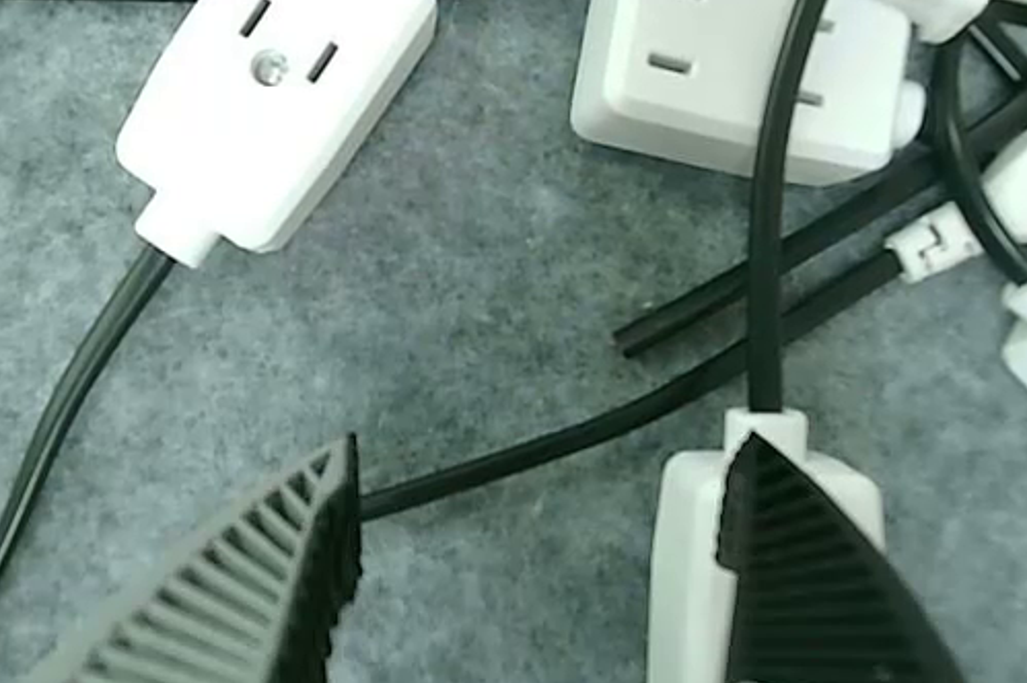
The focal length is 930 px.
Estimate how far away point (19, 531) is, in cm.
12.8
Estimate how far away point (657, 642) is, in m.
0.127
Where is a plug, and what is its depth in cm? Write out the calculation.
Pixel: (311, 23)
Opposite edges: (175, 33), (353, 152)
Span in pixels = sqrt((353 - 175)**2 + (152 - 33)**2) = 214 px
Actual span ~ 2.6 cm
Distance = focal length * actual span / span in pixels = 930 * 2.6 / 214 = 11.3 cm
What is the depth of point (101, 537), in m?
0.131
